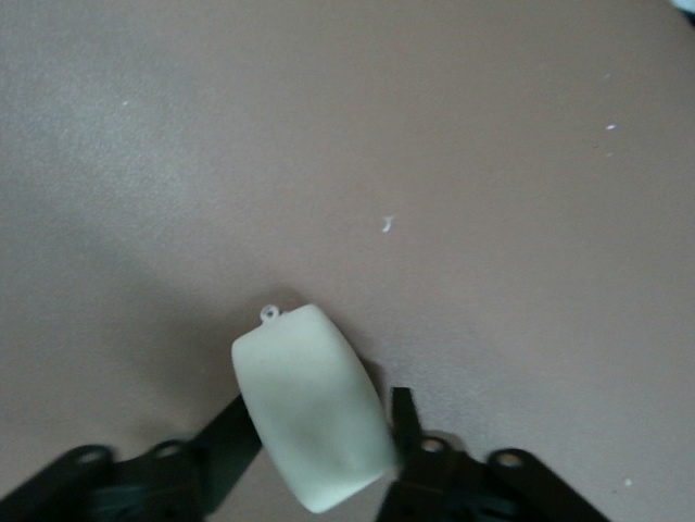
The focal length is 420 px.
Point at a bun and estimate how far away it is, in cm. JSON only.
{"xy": [312, 407], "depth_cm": 12.6}
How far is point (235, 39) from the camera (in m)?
0.15
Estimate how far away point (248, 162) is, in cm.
15.0
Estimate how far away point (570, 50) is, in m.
0.18
